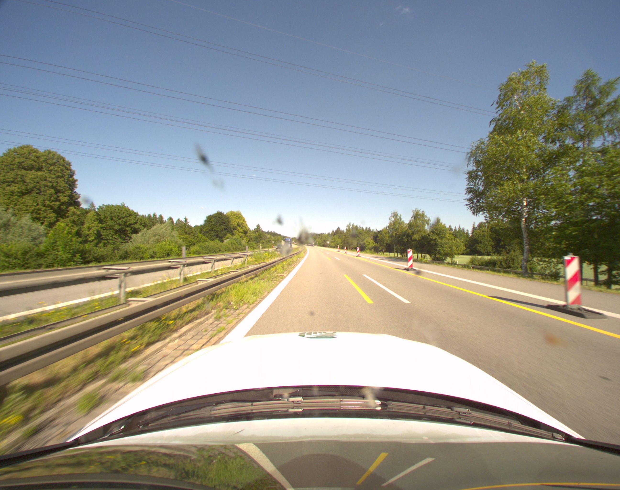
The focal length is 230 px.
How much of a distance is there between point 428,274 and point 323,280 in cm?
547

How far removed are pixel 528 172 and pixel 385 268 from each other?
9481 millimetres

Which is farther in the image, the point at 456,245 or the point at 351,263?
the point at 456,245

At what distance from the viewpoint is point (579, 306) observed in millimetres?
5391

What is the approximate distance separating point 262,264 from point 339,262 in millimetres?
10019

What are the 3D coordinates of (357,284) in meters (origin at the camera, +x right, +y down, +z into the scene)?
(1.67, 1.57, 8.97)

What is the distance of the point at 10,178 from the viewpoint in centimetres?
5039

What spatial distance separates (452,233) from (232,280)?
6237 centimetres

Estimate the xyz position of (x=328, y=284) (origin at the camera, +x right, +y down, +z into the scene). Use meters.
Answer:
(0.55, 1.59, 9.21)

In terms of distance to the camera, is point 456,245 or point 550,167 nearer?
point 550,167

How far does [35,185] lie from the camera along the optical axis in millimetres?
52174

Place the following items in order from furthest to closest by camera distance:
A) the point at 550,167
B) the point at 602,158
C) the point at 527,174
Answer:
the point at 527,174 → the point at 550,167 → the point at 602,158

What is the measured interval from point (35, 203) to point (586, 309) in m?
85.0

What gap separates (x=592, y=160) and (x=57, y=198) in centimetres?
8796

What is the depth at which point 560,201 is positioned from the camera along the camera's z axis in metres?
10.6

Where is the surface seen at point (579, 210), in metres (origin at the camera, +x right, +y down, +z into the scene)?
(12.02, -1.48, 10.52)

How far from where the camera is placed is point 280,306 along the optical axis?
610 centimetres

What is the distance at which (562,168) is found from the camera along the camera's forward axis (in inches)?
503

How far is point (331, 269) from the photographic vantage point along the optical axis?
48.7ft

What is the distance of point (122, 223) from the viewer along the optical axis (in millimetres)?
73070

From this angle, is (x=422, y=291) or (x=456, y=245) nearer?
(x=422, y=291)

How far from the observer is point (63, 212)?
188ft

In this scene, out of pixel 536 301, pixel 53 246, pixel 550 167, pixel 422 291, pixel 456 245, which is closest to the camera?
pixel 536 301
